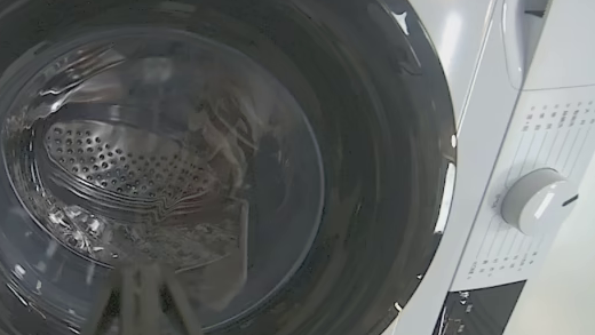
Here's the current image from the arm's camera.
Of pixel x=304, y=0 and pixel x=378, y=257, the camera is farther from pixel x=378, y=257.
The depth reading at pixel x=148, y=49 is 17.7 inches.
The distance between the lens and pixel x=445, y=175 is 19.4 inches.
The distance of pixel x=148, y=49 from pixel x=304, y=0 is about 4.9 inches.
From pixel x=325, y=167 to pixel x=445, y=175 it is 3.6 inches.
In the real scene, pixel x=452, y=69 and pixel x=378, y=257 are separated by 6.3 inches, point to point.
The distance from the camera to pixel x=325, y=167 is 19.2 inches.
